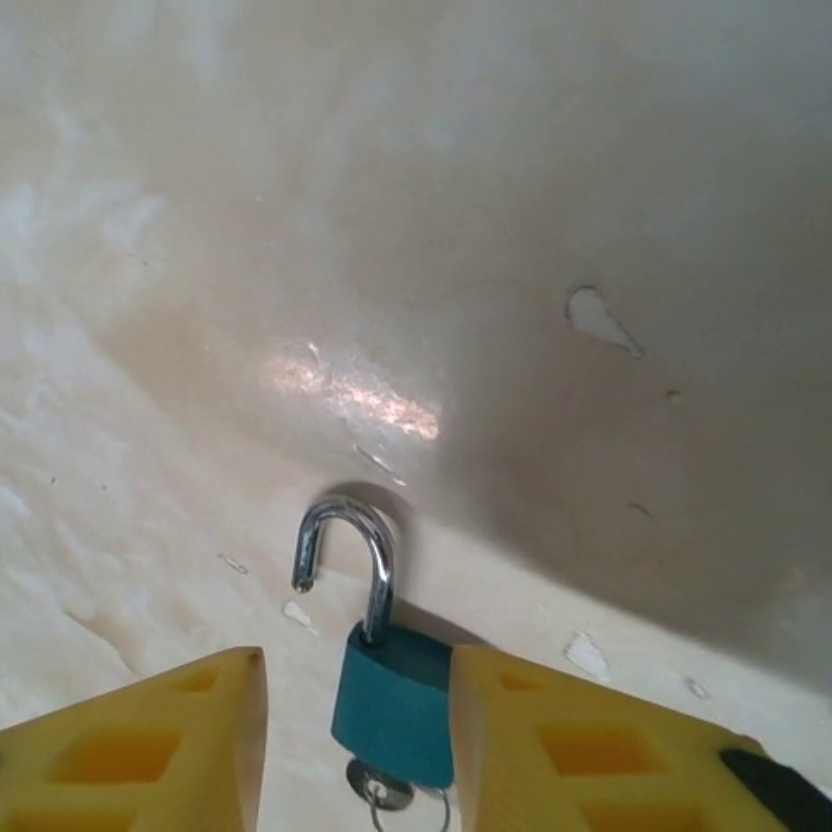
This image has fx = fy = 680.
hey which is nearer the gripper tips, the silver key seen at (378, 791) or the padlock seen at (397, 702)?
=> The padlock
